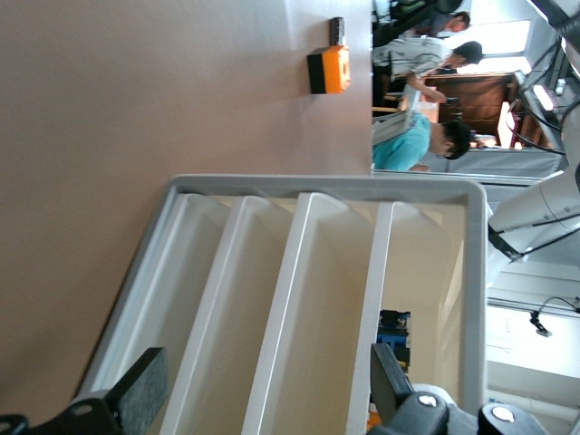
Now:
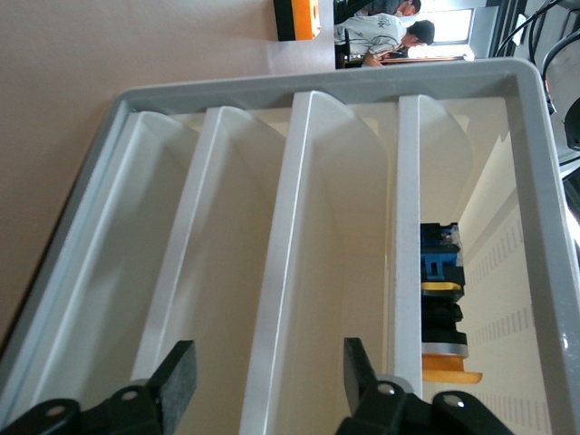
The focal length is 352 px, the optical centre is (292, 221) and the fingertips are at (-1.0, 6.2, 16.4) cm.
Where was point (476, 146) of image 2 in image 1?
[452, 233]
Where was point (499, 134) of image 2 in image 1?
[462, 233]
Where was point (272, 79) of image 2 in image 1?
[284, 178]
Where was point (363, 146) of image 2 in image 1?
[357, 229]
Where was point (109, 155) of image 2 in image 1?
[161, 228]
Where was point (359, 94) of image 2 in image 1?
[349, 195]
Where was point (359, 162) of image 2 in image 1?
[355, 239]
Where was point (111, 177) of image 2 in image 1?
[163, 246]
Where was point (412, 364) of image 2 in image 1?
[359, 420]
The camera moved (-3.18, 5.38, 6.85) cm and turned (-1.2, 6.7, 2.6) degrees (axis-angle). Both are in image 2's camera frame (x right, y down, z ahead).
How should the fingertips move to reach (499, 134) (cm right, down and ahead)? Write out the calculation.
In image 1: (462, 233)
Lens distortion: small
With the camera's turn undone = (462, 233) rotated by (1.2, -6.7, -2.6) degrees = (414, 219)
Disparity in x = 414 − 499 = -85 px
Pixels from centre = 414 − 292 = 122 px
Depth = (focal length × move right − pixels from centre × move ahead) / disparity = (352 × (-3.18) − 122 × 6.85) / (-85) = (-1119.36 − 835.7) / (-85) = -1955.06 / (-85) = 23.0 cm
Right of the camera = (x − centre x) × depth / focal length = (499 − 292) × 23.0 / 352 = 13.5 cm
Down from the camera = (y − centre y) × depth / focal length = (134 − 221) × 23.0 / 352 = -5.7 cm
From the fingertips = (right, down, depth) − fingertips = (13.5, -5.7, 23.0) − (-1.0, 6.2, 16.4) = (14.5, -11.9, 6.6) cm
Between the fingers? no
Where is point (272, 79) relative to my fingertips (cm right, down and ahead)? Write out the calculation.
In image 1: (284, 178)
Lens distortion: small
With the camera's turn undone = (284, 178) rotated by (1.2, -6.7, -2.6) degrees = (240, 171)
Disparity in y = 171 − 79 = 92 px
Pixels from centre = 171 − 221 = -50 px
Depth = (focal length × move down − pixels from centre × move ahead) / disparity = (352 × 5.38 − (-50) × 6.85) / 92 = (1893.76 − (-342.5)) / 92 = 2236.26 / 92 = 24.3 cm
Right of the camera = (x − centre x) × depth / focal length = (272 − 292) × 24.3 / 352 = -1.4 cm
Down from the camera = (y − centre y) × depth / focal length = (79 − 221) × 24.3 / 352 = -9.8 cm
From the fingertips = (right, down, depth) − fingertips = (-1.4, -9.8, 24.3) − (-1.0, 6.2, 16.4) = (-0.4, -16.0, 7.9) cm
Between the fingers? no
